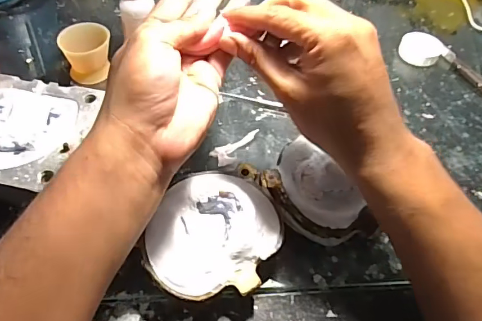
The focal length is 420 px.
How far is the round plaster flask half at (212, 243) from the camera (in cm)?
32.1
